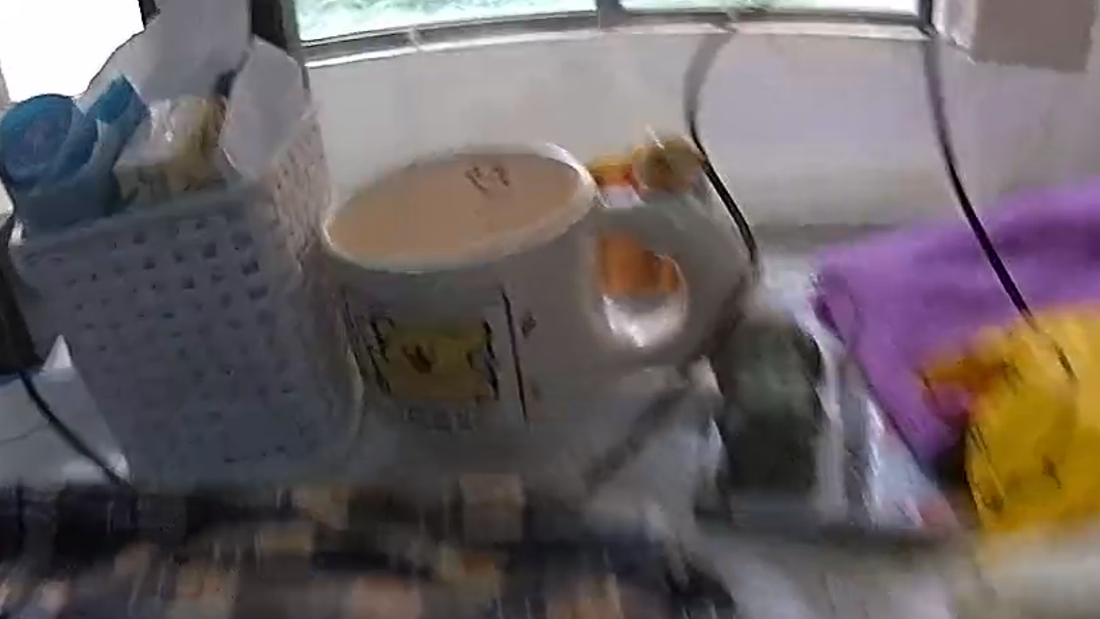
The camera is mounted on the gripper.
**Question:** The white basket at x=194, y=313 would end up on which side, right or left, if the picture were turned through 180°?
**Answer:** Right.

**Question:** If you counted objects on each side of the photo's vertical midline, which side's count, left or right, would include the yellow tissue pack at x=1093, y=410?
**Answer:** Right.

